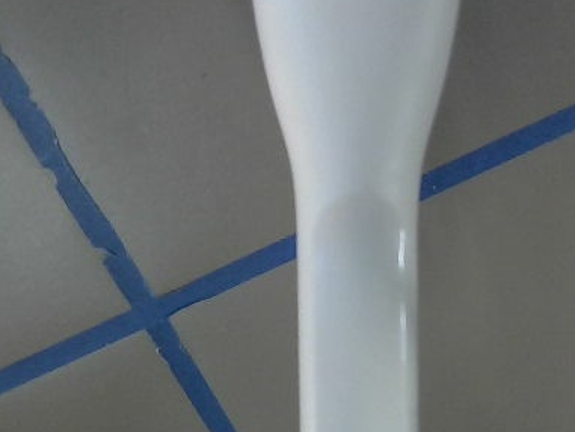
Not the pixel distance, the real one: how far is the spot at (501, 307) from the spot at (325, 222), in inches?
about 7.3 inches
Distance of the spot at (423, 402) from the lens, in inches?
about 11.9 inches
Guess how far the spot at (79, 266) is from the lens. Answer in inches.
about 10.1 inches
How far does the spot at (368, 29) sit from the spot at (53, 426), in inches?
about 8.8 inches
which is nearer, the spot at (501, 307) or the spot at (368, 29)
the spot at (368, 29)
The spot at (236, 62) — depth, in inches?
about 9.4 inches
